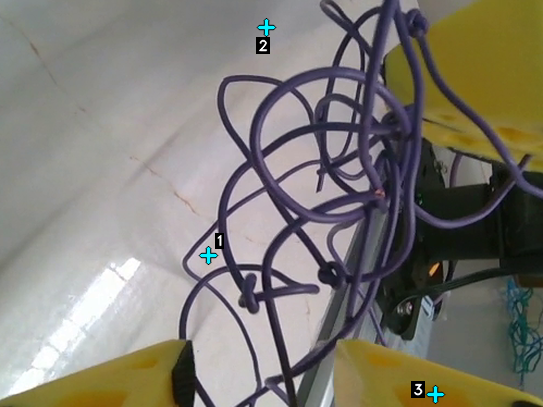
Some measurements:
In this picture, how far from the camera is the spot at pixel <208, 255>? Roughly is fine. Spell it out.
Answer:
one hundred eighty-five millimetres
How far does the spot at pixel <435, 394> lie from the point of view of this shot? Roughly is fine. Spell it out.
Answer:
seventy-three millimetres
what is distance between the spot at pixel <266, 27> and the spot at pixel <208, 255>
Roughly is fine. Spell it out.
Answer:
one hundred thirty-five millimetres
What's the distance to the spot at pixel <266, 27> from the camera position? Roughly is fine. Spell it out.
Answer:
two hundred thirty-nine millimetres
